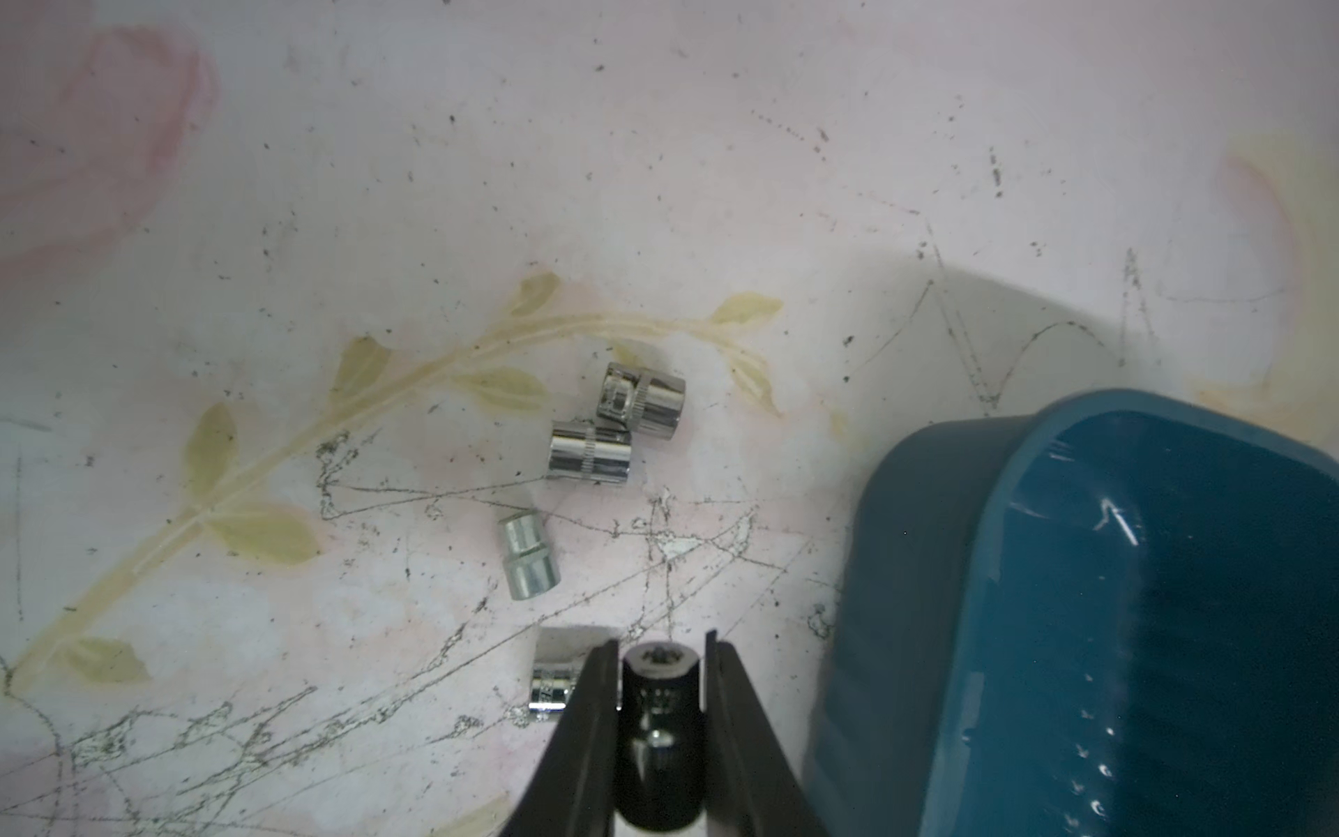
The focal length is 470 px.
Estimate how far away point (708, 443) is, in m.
0.170
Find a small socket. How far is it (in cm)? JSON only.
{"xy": [639, 393], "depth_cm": 14.6}
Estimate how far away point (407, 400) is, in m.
0.148
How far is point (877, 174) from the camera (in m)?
0.186
